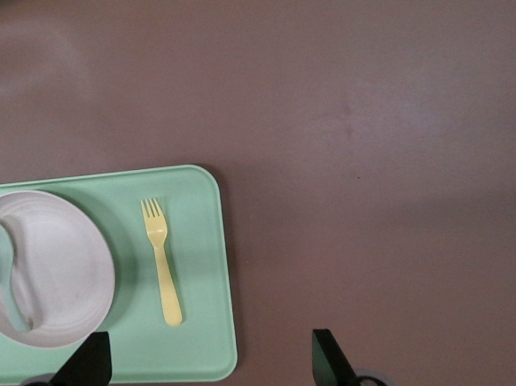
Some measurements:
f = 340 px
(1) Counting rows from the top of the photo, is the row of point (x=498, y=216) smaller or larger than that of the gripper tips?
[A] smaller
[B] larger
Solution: [A]
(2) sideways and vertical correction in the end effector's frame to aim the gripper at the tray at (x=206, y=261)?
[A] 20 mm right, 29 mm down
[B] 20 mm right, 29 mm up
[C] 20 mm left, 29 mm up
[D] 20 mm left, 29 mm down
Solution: [D]
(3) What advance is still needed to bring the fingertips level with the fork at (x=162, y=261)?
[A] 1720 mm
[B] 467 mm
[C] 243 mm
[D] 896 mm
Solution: [C]
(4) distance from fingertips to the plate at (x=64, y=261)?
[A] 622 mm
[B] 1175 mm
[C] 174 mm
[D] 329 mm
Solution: [D]
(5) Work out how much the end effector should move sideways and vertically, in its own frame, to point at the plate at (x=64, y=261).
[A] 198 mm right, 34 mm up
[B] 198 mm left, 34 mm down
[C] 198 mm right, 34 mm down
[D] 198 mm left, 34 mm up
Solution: [B]
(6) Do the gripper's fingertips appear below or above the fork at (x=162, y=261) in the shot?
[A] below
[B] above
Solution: [A]
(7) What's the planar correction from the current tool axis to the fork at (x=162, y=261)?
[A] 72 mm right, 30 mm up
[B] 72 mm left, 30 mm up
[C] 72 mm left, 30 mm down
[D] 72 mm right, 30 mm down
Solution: [C]
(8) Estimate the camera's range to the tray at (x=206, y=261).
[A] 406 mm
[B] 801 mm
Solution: [A]
